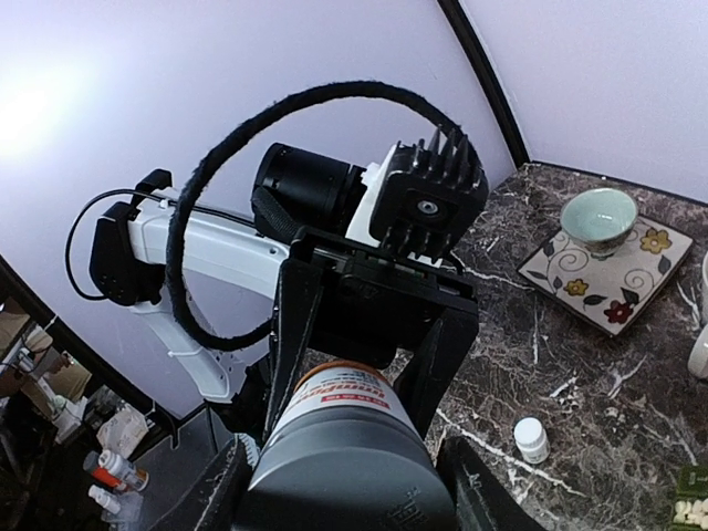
direct distance the surface at (416,230)–the surface at (344,202) (centimetres): 11.8
viewer distance to the surface at (540,219) (centimetres): 62.0
Euclidean the surface at (266,31)–the surface at (540,219) (centimetres): 59.2
closer to viewer the surface at (266,31) vs the surface at (344,217): surface at (344,217)
the surface at (283,323) range from camera (centimetres): 16.0
